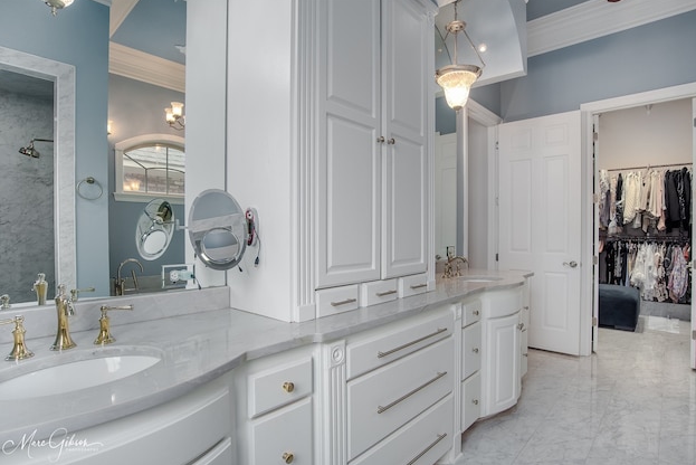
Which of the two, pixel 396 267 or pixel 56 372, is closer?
pixel 56 372

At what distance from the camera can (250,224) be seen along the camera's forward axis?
162 centimetres

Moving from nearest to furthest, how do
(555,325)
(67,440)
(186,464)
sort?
(67,440), (186,464), (555,325)

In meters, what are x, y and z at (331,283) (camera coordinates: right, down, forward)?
(-0.07, 0.21, 1.59)

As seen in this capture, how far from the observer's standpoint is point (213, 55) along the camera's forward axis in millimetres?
1767

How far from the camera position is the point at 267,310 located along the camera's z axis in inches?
61.9

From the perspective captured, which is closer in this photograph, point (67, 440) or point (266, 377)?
point (67, 440)

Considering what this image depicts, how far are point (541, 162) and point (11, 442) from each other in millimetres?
4204

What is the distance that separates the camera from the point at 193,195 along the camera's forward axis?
68.2 inches

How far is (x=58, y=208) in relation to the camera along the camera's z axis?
1.35 m

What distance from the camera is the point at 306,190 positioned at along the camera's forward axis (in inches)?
58.6

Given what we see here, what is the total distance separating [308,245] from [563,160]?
325 centimetres

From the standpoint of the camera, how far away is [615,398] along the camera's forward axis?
2809 mm

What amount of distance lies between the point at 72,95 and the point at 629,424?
3417mm

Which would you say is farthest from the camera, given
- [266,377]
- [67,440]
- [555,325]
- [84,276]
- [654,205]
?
[654,205]

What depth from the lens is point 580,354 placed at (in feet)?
12.2

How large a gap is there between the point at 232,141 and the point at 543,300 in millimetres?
3423

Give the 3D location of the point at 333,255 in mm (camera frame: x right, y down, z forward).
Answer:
(-60, 95, 1604)

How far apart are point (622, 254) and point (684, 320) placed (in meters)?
1.08

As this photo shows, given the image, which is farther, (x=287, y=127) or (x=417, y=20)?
(x=417, y=20)

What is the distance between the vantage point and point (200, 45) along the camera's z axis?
1.75 meters

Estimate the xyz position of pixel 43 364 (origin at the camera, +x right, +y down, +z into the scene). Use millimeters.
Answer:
(-823, 357, 1044)

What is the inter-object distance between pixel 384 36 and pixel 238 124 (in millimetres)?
824
